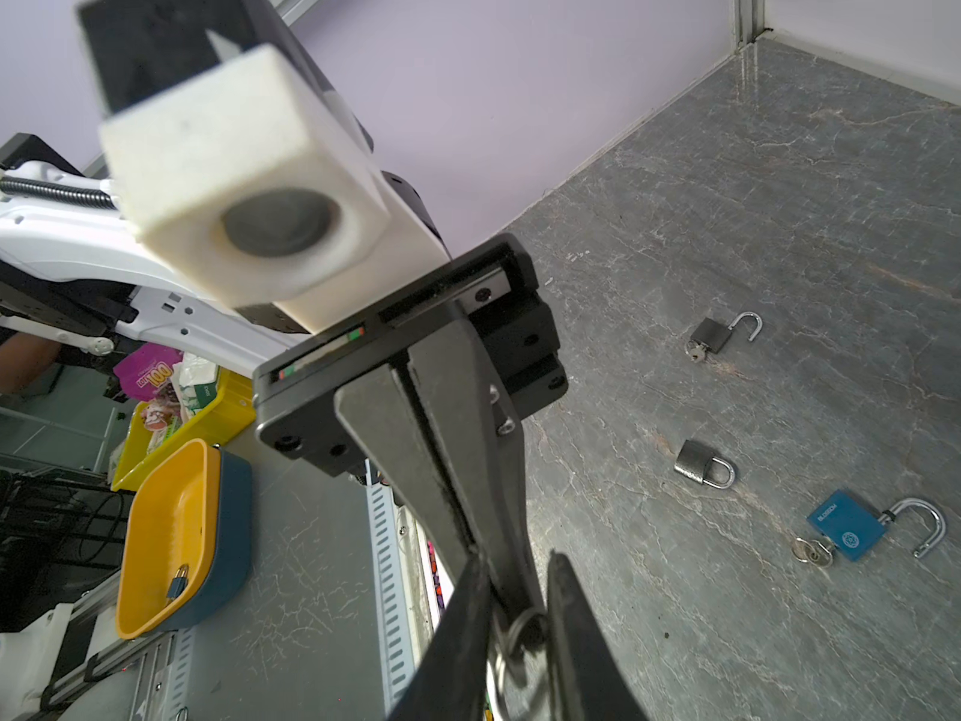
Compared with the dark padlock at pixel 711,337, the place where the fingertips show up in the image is lower.
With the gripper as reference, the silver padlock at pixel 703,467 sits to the right.
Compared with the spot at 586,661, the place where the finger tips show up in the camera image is higher.
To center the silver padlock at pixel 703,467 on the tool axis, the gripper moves 0.18 metres right and 0.18 metres down.
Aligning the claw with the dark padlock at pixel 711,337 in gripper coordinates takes 0.22 metres right and 0.10 metres down.
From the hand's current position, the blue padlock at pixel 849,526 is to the right.
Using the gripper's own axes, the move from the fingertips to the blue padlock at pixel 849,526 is 0.26 metres right, 0.17 metres down and 0.16 metres forward.
